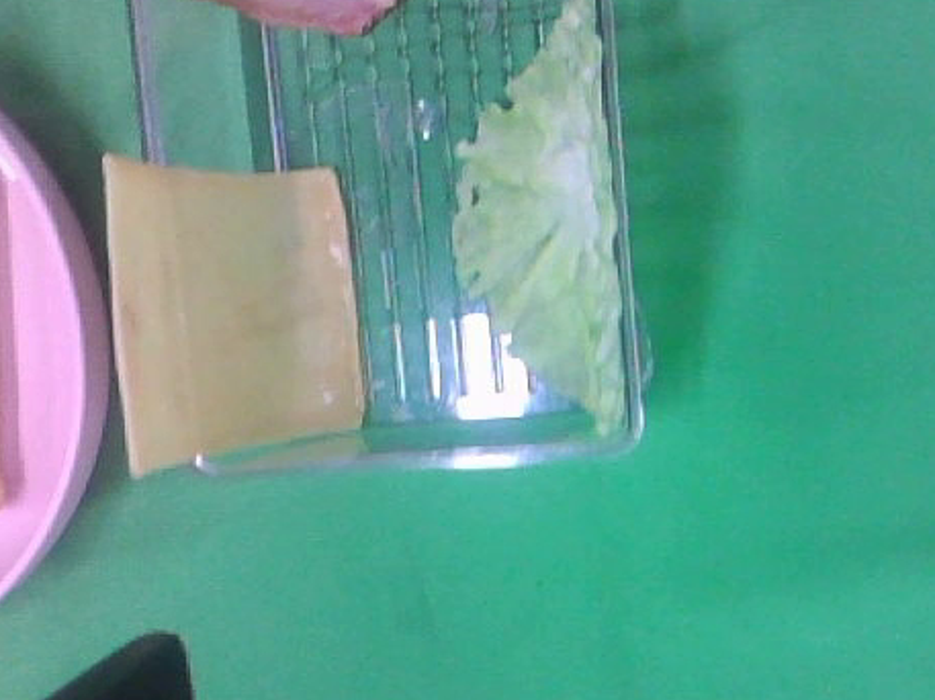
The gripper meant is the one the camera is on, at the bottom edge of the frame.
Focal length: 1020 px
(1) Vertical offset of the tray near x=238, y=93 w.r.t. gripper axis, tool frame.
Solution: up by 0.054 m
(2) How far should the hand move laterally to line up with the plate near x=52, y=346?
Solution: left by 0.167 m
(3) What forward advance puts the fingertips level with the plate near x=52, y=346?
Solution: 0.232 m
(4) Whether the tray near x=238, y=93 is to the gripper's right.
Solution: no
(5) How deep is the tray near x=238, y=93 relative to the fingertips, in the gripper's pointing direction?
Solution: 0.242 m
